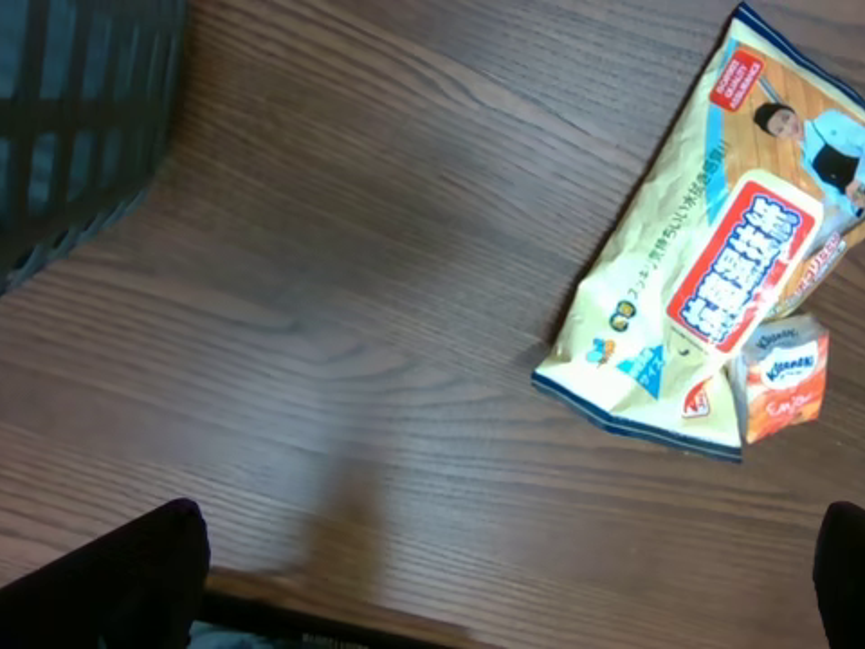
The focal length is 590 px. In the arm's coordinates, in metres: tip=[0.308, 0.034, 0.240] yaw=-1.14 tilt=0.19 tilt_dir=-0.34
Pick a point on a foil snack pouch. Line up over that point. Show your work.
Foil snack pouch: pixel (783, 172)
Going straight down, the gripper lands at: (445, 246)
Gap right in the image ≈ 0.186 m
Gap up in the image ≈ 0.043 m
Image right, in the arm's axes = (cos(yaw), sin(yaw)) = (cos(-1.14), sin(-1.14)) = (0.418, -0.909)
Image up, in the arm's axes = (-sin(yaw), cos(yaw)) = (0.909, 0.418)
Move = gap right × image right + gap up × image up = 0.186 × (0.418, -0.909) + 0.043 × (0.909, 0.418) = (0.117, -0.151) m
Target = tip + move = (0.308, 0.034) + (0.117, -0.151) = (0.425, -0.117) m
Distance to move = √(0.117² + (-0.151)²) = 0.191 m
Lined up before the move (within 0.02 m)? 0.191 ≥ 0.02, so no
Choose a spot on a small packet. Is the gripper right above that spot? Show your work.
Small packet: pixel (779, 366)
Going straight down, the gripper lands at: (445, 246)
Gap right in the image ≈ 0.193 m
Gap up in the image ≈ -0.068 m
Image right, in the arm's axes = (cos(yaw), sin(yaw)) = (cos(-1.14), sin(-1.14)) = (0.418, -0.909)
Image up, in the arm's axes = (-sin(yaw), cos(yaw)) = (0.909, 0.418)
Move = gap right × image right + gap up × image up = 0.193 × (0.418, -0.909) + (-0.068) × (0.909, 0.418) = (0.019, -0.204) m
Target = tip + move = (0.308, 0.034) + (0.019, -0.204) = (0.327, -0.170) m
Distance to move = √(0.019² + (-0.204)²) = 0.205 m
Lined up (within 0.02 m)? 0.205 ≥ 0.02, so no
